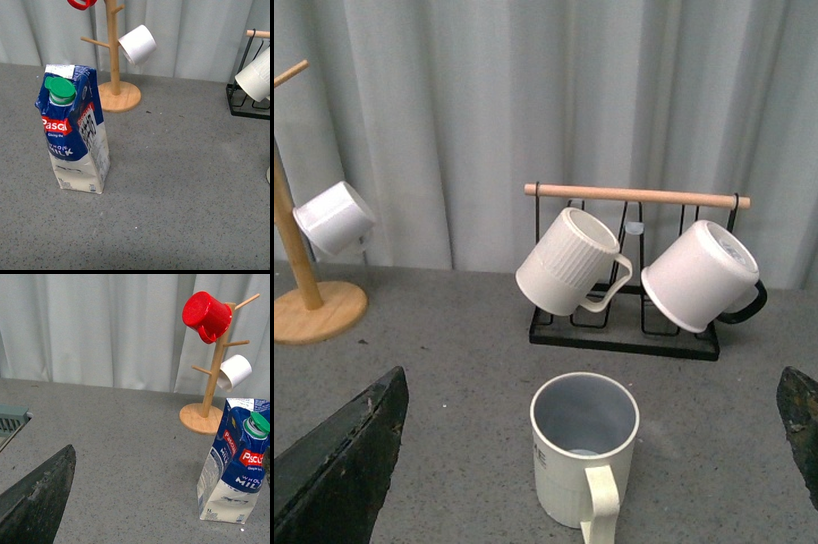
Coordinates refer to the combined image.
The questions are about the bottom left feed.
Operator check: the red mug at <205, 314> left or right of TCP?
right
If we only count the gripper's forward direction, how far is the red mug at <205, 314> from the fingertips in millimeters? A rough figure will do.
355 mm
